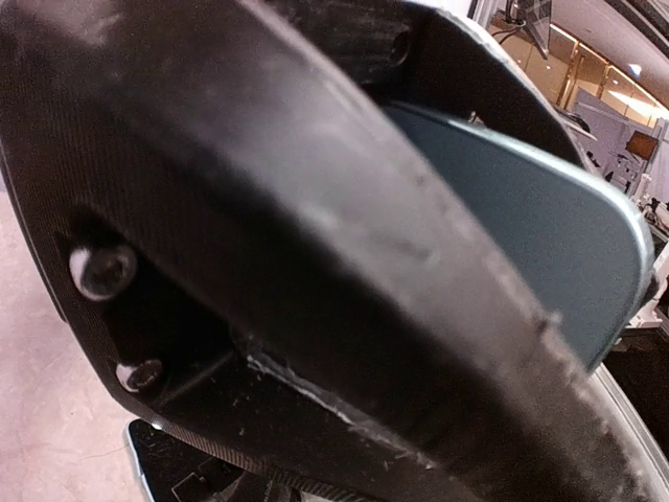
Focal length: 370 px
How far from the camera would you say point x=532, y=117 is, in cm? ~6.3cm
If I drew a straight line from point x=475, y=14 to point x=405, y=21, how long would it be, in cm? ~70.7cm
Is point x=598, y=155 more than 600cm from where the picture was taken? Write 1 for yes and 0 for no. 0
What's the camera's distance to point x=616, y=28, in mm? ~3084mm
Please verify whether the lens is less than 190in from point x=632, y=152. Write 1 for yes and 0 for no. 1
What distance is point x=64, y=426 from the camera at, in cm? ~26.6cm
